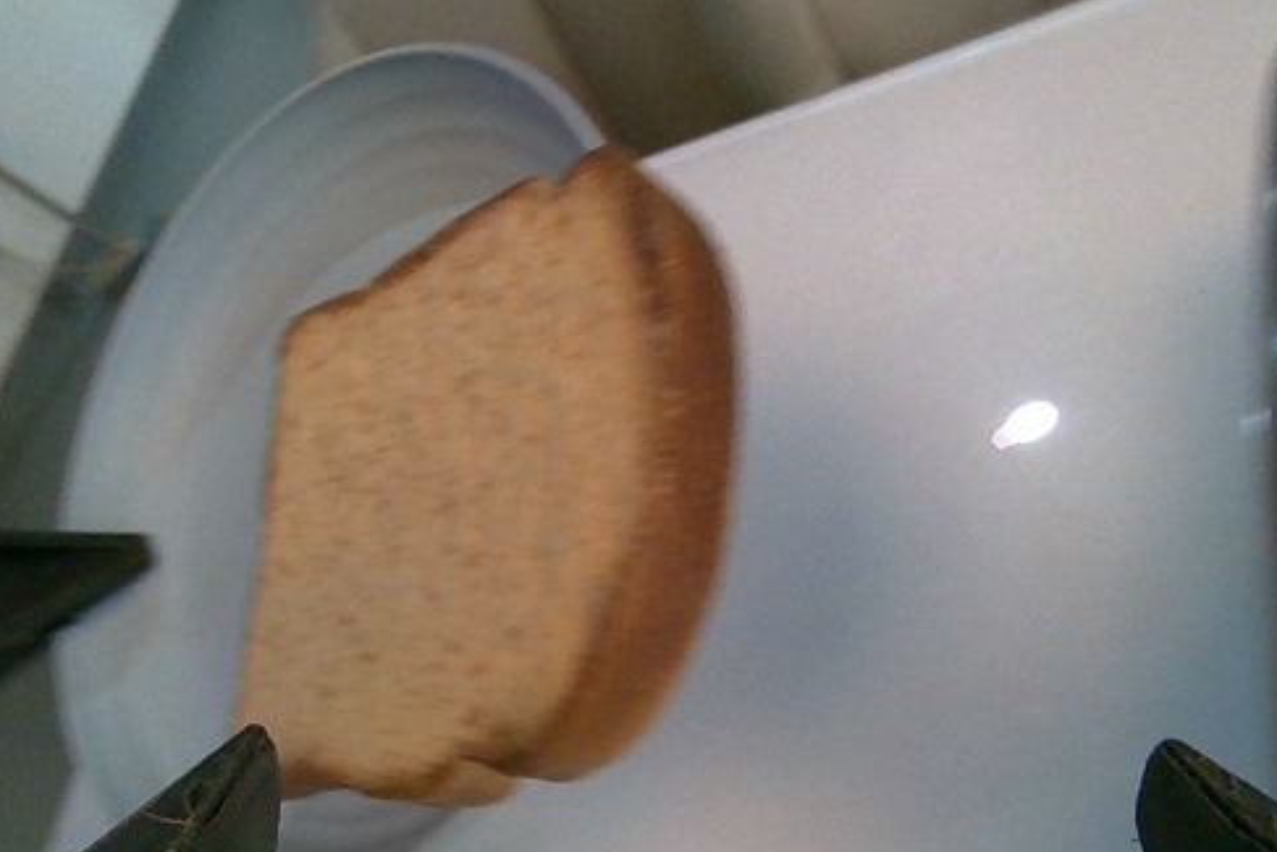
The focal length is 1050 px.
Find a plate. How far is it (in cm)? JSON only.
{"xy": [402, 137], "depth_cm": 25.9}
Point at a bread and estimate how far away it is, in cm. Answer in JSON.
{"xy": [502, 433], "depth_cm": 17.3}
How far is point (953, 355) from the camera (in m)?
0.488
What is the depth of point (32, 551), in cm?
27.8
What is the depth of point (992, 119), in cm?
53.6
